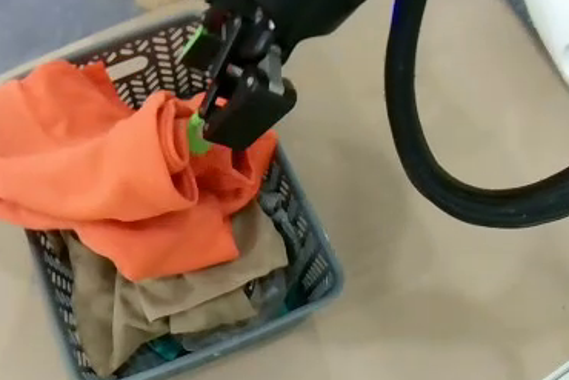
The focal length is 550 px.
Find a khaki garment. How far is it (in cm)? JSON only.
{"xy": [179, 297], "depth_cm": 42.9}
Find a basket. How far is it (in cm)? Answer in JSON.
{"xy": [140, 62], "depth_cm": 53.4}
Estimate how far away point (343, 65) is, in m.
0.617
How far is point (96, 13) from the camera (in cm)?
172.0
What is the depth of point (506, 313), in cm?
52.7
